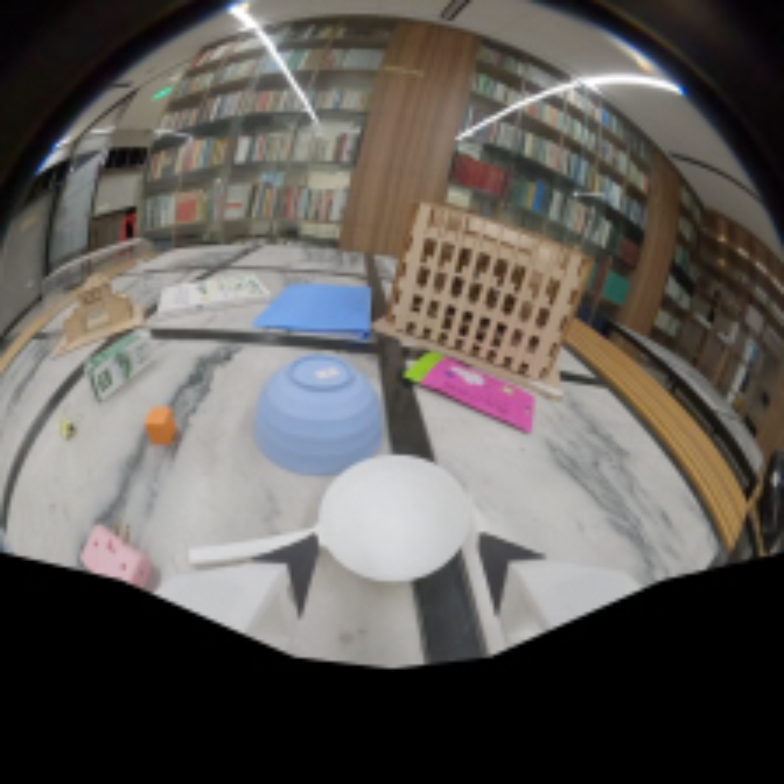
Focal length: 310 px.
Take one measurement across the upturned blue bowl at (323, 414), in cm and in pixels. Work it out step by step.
Physical size: about 11.8 cm
Edges: (318, 355), (318, 474)
Apparent size = 474 - 355 = 119 px
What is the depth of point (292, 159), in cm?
163.5
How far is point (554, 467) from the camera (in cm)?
35.2
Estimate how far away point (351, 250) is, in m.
2.055
